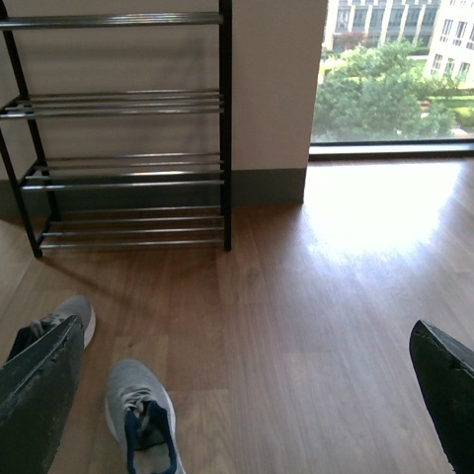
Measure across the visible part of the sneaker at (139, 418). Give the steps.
Real span ≈ 9.9 cm
Edge pixels: (108, 424), (174, 413)
Apparent span = √((174 − 108)² + (424 − 413)²) = 67 px
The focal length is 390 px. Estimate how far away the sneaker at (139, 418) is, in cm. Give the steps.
Distance from the camera = focal length × real span / apparent span = 390 × 9.9 / 67 = 57.6 cm
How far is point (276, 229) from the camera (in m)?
1.114
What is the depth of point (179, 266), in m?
0.976
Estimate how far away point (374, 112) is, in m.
1.597
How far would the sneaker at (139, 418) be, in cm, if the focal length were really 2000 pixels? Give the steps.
Distance from the camera = focal length × real span / apparent span = 2000 × 9.9 / 67 = 295.5 cm
